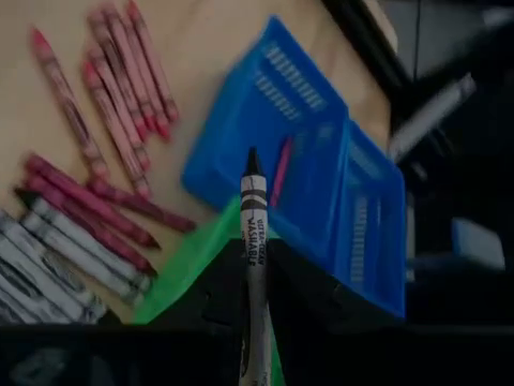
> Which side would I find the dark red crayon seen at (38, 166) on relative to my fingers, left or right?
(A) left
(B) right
A
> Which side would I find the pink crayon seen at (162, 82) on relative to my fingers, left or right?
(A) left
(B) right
A
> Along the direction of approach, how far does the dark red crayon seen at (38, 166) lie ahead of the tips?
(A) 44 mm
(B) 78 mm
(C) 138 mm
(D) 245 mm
B
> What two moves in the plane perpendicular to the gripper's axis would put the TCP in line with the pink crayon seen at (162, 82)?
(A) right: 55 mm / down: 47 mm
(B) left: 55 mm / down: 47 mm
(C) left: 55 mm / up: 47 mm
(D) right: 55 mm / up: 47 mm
C
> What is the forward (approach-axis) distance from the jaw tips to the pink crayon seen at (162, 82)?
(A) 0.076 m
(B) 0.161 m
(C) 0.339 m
B
